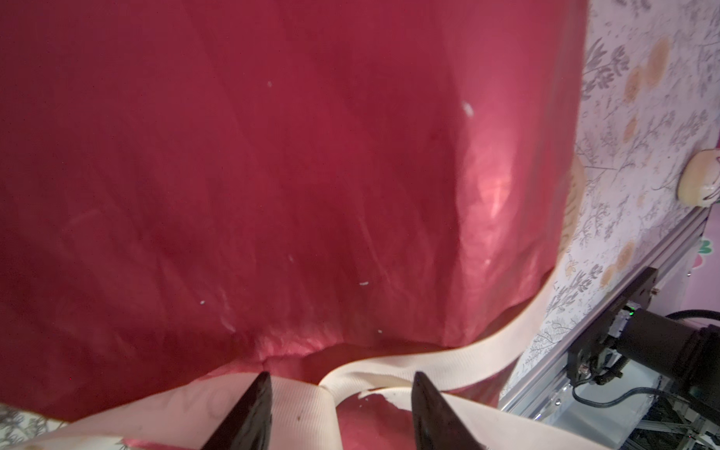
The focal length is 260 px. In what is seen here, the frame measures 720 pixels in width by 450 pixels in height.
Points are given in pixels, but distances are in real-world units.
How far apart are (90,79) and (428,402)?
0.131 m

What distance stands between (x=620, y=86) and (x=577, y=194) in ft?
0.283

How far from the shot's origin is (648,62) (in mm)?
250

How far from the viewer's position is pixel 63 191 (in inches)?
2.92

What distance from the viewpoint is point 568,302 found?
0.982ft

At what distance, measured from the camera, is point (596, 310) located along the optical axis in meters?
0.350

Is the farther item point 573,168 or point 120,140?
point 573,168

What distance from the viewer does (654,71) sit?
260 mm

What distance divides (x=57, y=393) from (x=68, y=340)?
20 mm

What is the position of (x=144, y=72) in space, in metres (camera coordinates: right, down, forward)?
(-0.065, -0.043, 0.076)

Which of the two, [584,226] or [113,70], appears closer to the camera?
[113,70]

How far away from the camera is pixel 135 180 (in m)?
0.082

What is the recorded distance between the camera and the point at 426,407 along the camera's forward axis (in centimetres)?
7.5

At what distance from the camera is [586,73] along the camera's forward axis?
0.684 ft

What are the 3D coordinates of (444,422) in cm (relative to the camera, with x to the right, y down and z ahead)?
(2.2, 4.9, 6.8)

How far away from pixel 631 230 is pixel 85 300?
19.41 inches

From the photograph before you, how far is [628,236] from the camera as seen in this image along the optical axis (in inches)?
13.35

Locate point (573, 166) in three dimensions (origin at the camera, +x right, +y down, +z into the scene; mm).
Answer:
(178, -45, 233)

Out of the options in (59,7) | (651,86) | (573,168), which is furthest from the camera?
(651,86)

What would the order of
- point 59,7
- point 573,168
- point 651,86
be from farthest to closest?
point 651,86, point 573,168, point 59,7

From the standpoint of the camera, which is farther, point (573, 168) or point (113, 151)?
point (573, 168)

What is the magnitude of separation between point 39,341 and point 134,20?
103 mm
